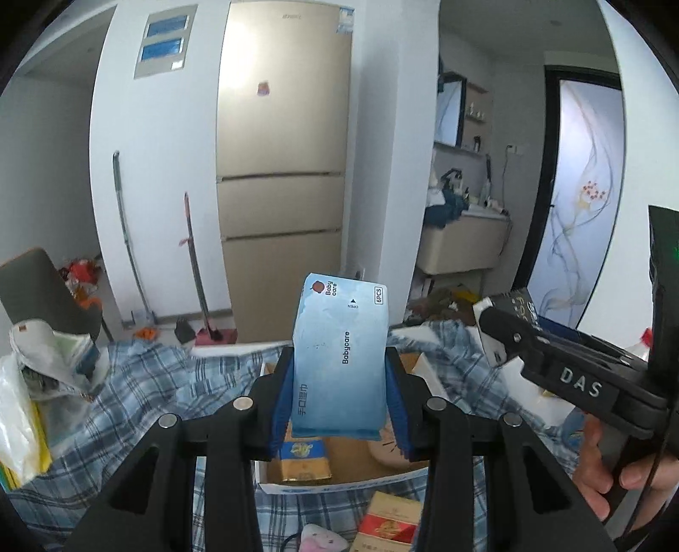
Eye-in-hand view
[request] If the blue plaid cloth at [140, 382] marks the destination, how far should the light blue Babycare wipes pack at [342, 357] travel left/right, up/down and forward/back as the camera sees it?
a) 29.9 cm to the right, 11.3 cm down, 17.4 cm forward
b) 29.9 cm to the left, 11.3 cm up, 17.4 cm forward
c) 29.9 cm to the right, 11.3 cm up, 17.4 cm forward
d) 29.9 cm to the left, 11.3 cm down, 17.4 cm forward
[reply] d) 29.9 cm to the left, 11.3 cm down, 17.4 cm forward
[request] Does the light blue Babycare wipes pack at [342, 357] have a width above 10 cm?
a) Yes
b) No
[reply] b) No
